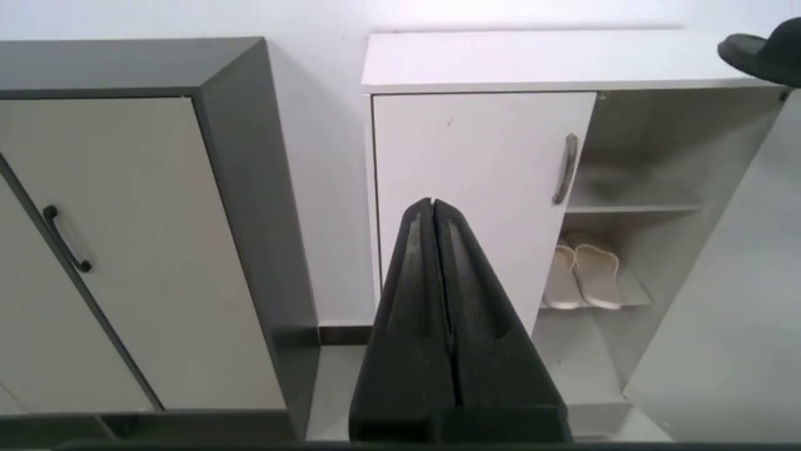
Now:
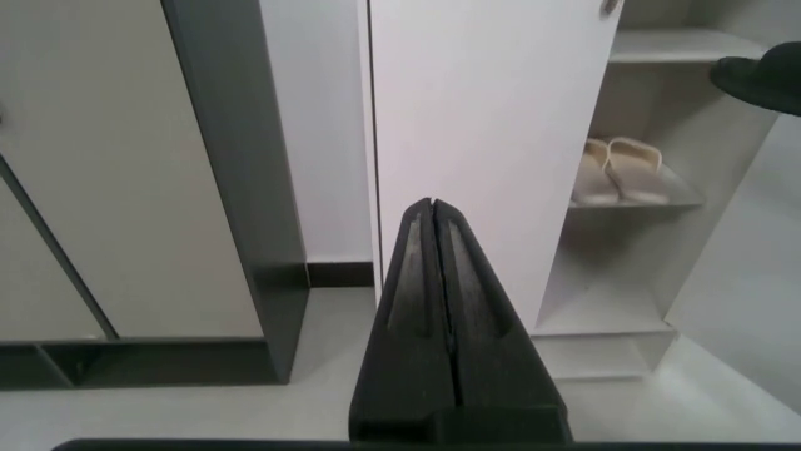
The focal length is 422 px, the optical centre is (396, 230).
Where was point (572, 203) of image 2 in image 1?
[543, 305]
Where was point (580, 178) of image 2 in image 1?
[550, 281]
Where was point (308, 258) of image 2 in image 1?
[320, 322]
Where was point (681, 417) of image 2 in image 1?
out of view
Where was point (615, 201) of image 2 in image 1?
[578, 305]
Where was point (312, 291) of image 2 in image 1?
[323, 348]
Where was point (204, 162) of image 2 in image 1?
[246, 294]
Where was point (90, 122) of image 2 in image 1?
[159, 269]
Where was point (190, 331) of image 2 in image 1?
[225, 404]
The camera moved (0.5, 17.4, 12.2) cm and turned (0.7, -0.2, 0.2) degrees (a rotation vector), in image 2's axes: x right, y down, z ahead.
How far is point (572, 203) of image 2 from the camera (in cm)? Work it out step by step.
Same point in image 1: (543, 305)
Lens distortion: small
With the camera's turn undone = (543, 305) rotated by (-0.7, 0.2, -0.2) degrees = (545, 310)
Parallax in y = 310 - 203 = 107 px
Pixels from centre = 310 - 230 = 80 px
Depth = (focal length × move down - pixels from centre × move ahead) / parallax = (422 × 17.4 - 80 × 12.2) / 107 = (7342.8 - 976) / 107 = 6366.8 / 107 = 59.5 cm
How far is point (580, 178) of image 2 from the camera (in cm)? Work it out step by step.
Same point in image 1: (550, 281)
Lens distortion: small
With the camera's turn undone = (550, 281) rotated by (-0.7, 0.2, -0.2) degrees = (552, 286)
Parallax in y = 286 - 178 = 108 px
Pixels from centre = 286 - 230 = 56 px
Depth = (focal length × move down - pixels from centre × move ahead) / parallax = (422 × 17.4 - 56 × 12.2) / 108 = (7342.8 - 683.2) / 108 = 6659.6 / 108 = 61.7 cm
